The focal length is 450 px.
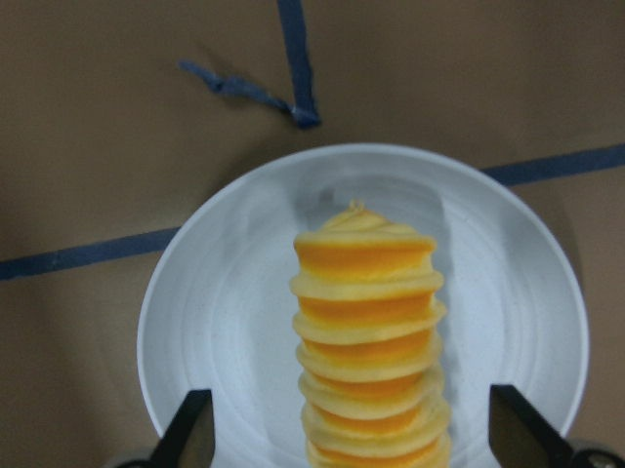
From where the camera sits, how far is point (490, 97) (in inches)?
7.73

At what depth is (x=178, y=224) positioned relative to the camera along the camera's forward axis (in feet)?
0.716

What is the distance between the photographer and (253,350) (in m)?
0.229

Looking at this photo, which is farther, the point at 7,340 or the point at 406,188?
the point at 7,340

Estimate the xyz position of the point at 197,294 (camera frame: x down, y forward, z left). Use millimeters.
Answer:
(29, 214, 55)

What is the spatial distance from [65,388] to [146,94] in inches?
6.40

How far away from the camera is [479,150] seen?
20.3 centimetres

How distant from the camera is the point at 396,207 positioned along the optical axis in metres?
0.207

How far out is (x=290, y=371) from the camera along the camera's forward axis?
0.758ft

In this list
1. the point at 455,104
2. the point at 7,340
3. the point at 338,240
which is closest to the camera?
the point at 338,240

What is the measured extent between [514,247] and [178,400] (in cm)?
17.3

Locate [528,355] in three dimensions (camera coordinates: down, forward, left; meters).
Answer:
(0.058, 0.217, -0.103)

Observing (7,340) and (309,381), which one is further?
(7,340)

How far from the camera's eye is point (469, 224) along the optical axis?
0.204 meters

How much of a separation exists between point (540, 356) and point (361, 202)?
11.2 cm

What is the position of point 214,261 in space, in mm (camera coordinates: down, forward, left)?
(13, 210, 46)

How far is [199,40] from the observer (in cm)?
19.6

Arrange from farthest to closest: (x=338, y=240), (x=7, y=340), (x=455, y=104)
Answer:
(x=7, y=340) > (x=455, y=104) > (x=338, y=240)

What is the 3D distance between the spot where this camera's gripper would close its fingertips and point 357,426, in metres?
0.032

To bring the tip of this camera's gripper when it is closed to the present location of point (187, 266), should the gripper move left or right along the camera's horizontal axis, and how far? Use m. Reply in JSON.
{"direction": "left", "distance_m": 0.068}

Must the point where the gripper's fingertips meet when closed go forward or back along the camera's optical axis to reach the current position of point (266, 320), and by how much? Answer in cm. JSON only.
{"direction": "forward", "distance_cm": 6.5}

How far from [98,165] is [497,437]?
0.197m

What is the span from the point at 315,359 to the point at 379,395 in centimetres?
2.8

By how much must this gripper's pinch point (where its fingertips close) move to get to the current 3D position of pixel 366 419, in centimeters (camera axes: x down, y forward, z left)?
(1.7, 2.2, -0.9)

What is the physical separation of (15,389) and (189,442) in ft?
0.602

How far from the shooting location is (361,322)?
0.565 feet

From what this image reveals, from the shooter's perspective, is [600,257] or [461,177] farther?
[600,257]
